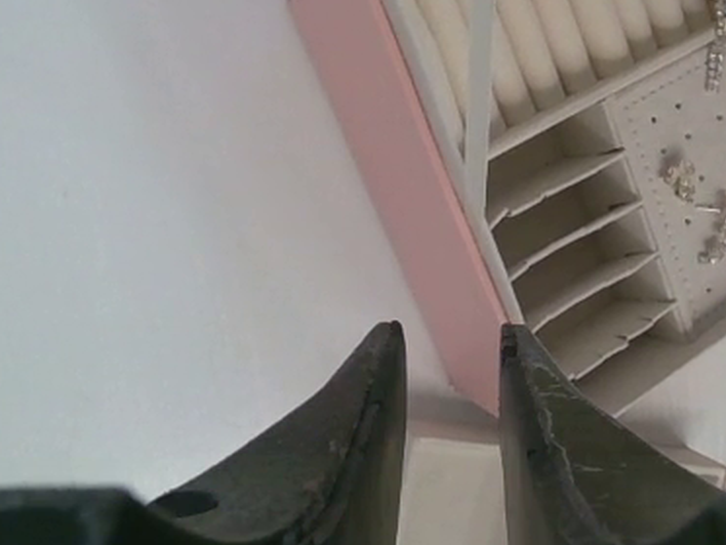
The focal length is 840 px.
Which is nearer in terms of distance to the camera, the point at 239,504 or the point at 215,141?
the point at 239,504

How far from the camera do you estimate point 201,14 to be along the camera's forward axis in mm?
298

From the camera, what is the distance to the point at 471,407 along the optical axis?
35.5 cm

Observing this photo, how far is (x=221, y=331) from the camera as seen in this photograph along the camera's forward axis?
12.53 inches

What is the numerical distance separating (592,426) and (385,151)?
208 millimetres

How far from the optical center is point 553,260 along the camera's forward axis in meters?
0.287

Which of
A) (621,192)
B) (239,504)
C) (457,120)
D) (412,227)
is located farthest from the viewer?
(412,227)

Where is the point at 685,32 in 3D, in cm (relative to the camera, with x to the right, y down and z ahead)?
(11.6, -8.6, 28.6)

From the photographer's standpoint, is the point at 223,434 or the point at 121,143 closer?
the point at 121,143

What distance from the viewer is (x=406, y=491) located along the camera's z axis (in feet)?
1.147

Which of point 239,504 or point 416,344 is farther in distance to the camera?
point 416,344

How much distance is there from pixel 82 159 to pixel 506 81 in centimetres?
14.4

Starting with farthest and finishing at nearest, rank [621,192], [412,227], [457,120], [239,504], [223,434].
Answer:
[223,434] → [412,227] → [621,192] → [457,120] → [239,504]

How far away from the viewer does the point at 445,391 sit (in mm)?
351

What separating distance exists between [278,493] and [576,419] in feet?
0.124

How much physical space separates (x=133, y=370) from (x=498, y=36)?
0.565 feet

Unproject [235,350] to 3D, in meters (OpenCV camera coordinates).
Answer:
(-0.046, 0.029, 0.321)

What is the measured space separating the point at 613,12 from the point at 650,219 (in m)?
0.072

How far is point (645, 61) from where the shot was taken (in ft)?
0.913

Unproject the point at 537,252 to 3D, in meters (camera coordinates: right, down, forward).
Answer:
(0.058, -0.007, 0.273)

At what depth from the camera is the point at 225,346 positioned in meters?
0.320

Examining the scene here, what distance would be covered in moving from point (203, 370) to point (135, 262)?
4.7cm

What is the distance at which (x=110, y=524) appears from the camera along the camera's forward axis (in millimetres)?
35
